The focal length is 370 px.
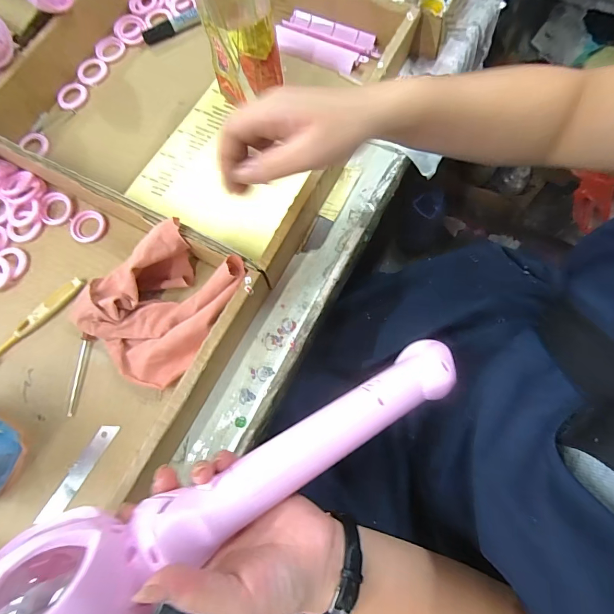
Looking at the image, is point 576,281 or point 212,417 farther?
point 212,417

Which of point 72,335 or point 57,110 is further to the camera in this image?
point 57,110

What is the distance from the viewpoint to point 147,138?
447mm

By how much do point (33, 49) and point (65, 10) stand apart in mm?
59

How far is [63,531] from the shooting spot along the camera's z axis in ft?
0.643

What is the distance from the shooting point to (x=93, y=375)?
0.367 meters

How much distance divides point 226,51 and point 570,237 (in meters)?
1.038

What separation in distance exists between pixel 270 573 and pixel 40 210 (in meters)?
0.424

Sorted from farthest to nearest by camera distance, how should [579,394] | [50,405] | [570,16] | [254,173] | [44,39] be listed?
[570,16] > [44,39] > [50,405] > [254,173] > [579,394]

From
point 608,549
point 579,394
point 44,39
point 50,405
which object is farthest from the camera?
point 44,39

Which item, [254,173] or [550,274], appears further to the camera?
[550,274]

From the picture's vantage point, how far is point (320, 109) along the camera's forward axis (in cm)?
24.6

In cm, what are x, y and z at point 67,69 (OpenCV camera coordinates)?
(-29.9, -29.6, 46.2)

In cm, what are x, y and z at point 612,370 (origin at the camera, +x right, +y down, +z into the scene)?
(17.4, 3.6, 21.1)

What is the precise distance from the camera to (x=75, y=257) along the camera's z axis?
401 mm

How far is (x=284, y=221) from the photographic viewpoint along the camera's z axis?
1.126 feet

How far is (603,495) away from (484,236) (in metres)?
1.091

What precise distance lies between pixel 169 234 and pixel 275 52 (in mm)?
223

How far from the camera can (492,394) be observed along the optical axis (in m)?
0.284

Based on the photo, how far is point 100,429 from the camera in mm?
349

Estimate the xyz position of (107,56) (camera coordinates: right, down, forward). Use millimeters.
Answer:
(-253, -317, 470)

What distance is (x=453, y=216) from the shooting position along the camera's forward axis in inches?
42.93

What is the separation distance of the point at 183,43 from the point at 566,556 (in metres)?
0.600
